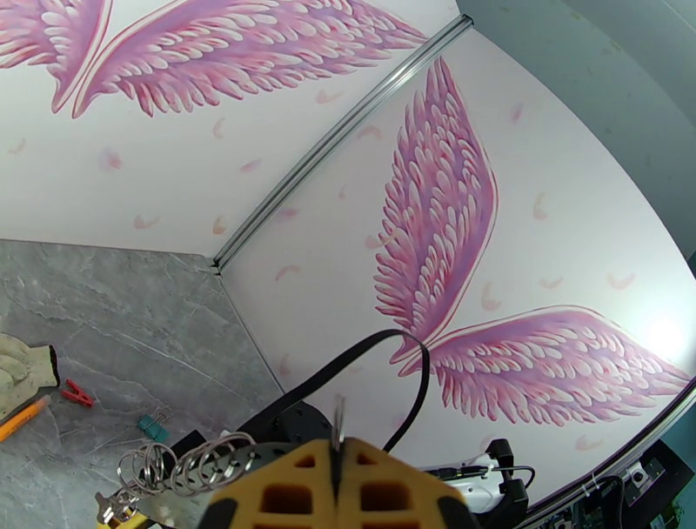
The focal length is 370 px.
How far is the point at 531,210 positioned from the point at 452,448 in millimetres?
550

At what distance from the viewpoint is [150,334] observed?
0.64 metres

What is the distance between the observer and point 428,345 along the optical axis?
0.77 m

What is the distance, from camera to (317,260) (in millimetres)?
912

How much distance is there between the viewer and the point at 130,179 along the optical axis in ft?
2.00

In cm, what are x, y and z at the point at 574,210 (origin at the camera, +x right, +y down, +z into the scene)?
(49.5, -13.0, 64.1)

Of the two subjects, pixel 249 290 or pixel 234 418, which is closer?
pixel 234 418

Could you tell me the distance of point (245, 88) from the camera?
62.6 cm

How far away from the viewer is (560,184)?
657 mm

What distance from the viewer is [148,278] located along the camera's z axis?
735 mm

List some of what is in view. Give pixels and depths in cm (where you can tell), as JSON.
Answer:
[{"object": "red clip", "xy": [76, 394], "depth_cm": 41.9}, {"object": "orange pen", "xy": [22, 419]}, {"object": "teal clip", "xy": [154, 426], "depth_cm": 49.8}, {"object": "pale cloth", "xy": [22, 371]}]

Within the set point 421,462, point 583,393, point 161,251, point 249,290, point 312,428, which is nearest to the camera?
point 312,428

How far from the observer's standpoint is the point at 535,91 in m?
0.68

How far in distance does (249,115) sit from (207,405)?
0.59 meters

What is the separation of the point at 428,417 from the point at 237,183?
27.78 inches

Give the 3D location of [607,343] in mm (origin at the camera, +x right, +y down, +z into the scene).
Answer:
(558, 148, 589)

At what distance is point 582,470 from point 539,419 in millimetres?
188

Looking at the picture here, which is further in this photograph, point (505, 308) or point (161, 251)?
point (161, 251)
